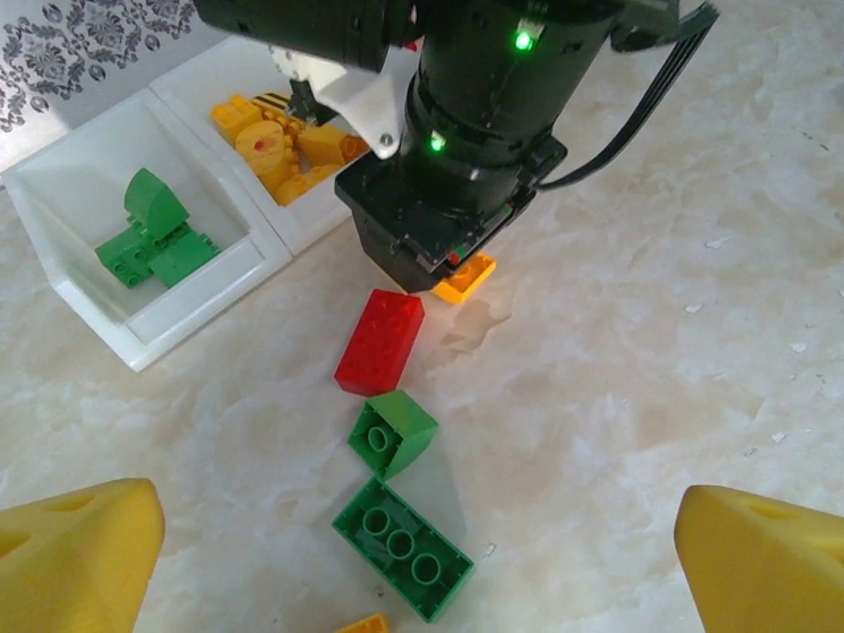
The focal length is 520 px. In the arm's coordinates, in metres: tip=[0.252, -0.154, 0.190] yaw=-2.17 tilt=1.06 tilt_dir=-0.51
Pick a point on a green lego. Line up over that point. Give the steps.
Green lego: at (420, 563)
Spot straight below the gripper: (475, 609)
Error right in the image ≈ -0.023 m
Error up in the image ≈ 0.017 m
Image right, in the arm's axes = (cos(yaw), sin(yaw)) = (cos(-2.17), sin(-2.17)) = (-0.564, -0.826)
Image up, in the arm's axes = (-sin(yaw), cos(yaw)) = (0.826, -0.564)
Move = error right × image right + error up × image up = -0.023 × (-0.564, -0.826) + 0.017 × (0.826, -0.564) = (0.027, 0.009) m
Target = tip + move = (0.252, -0.154) + (0.027, 0.009) = (0.279, -0.145) m
Distance to move = √(0.027² + 0.009²) = 0.028 m
Lined up before moving (within 0.02 m)? 0.028 ≥ 0.02, so no
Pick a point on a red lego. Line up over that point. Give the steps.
Red lego: at (371, 368)
Spot straight below the gripper: (475, 609)
Error right in the image ≈ -0.050 m
Error up in the image ≈ 0.119 m
Image right, in the arm's axes = (cos(yaw), sin(yaw)) = (cos(-2.17), sin(-2.17)) = (-0.564, -0.826)
Image up, in the arm's axes = (-sin(yaw), cos(yaw)) = (0.826, -0.564)
Move = error right × image right + error up × image up = -0.050 × (-0.564, -0.826) + 0.119 × (0.826, -0.564) = (0.126, -0.026) m
Target = tip + move = (0.252, -0.154) + (0.126, -0.026) = (0.378, -0.180) m
Distance to move = √(0.126² + (-0.026)²) = 0.129 m
Lined up before moving (within 0.02 m)? 0.129 ≥ 0.02, so no
